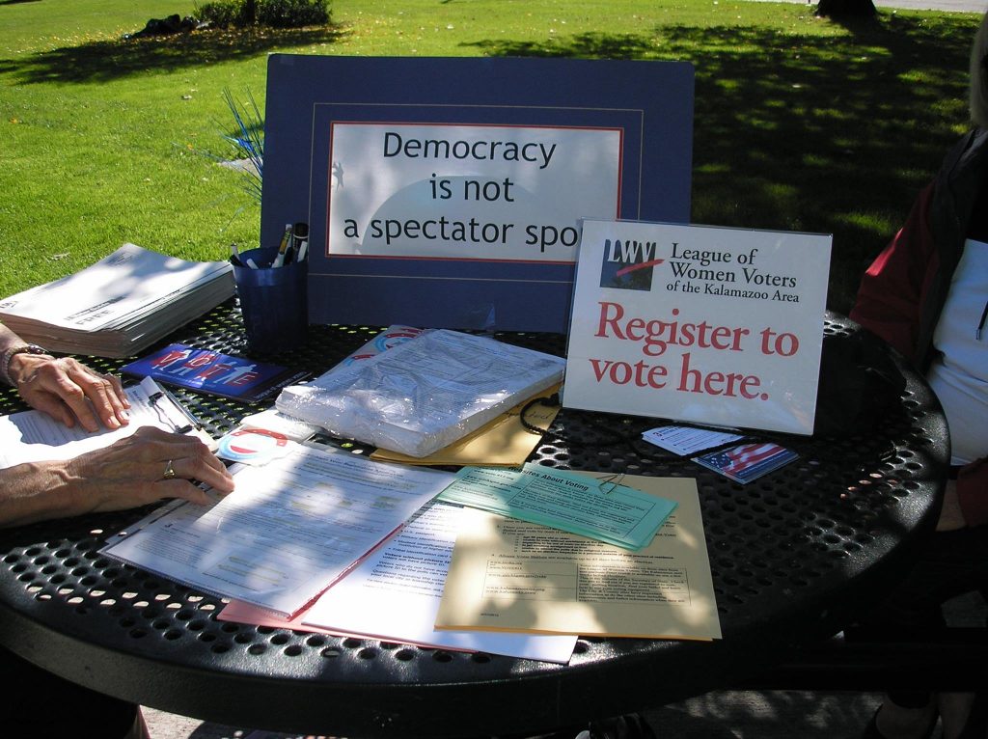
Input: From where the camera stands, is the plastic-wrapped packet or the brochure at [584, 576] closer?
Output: The brochure
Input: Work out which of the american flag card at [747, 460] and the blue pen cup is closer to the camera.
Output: The american flag card
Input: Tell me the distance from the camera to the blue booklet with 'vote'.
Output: About 1.44 meters
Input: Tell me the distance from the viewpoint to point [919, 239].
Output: About 1.71 meters
